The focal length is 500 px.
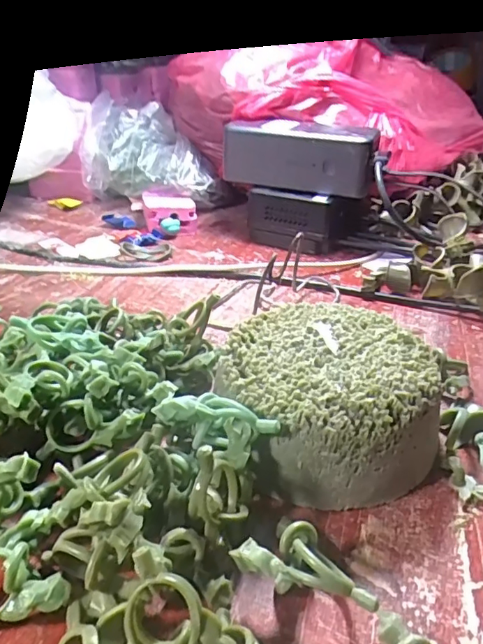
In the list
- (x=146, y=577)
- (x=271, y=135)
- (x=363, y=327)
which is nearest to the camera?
(x=146, y=577)

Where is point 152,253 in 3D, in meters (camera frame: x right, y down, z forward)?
(-0.077, -0.059, 0.434)

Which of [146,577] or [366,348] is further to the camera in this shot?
[366,348]

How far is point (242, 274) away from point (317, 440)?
21.9cm

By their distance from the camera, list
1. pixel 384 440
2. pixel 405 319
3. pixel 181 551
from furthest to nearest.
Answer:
1. pixel 405 319
2. pixel 384 440
3. pixel 181 551

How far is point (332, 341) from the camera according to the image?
24.2 cm

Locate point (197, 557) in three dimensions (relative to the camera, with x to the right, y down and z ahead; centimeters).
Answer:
(-1.6, 8.3, 17.7)

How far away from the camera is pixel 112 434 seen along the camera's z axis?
0.217 m

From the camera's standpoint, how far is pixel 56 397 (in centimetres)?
22.2

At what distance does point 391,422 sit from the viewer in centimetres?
20.4

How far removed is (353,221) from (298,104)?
0.390 ft

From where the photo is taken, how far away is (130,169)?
1.652 ft

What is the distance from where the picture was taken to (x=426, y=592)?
18.4 cm

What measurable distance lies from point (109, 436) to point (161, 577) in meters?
0.077

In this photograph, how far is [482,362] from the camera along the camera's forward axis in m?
0.311

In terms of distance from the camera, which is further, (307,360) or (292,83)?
(292,83)

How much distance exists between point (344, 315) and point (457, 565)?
123mm

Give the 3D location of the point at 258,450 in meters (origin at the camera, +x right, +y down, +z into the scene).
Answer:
(0.007, 0.054, 0.214)

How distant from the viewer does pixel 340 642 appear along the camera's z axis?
169 mm

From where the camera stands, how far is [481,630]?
0.567 feet

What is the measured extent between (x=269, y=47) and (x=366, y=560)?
17.27 inches

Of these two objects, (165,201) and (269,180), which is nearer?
(269,180)

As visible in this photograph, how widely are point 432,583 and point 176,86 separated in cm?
47.1
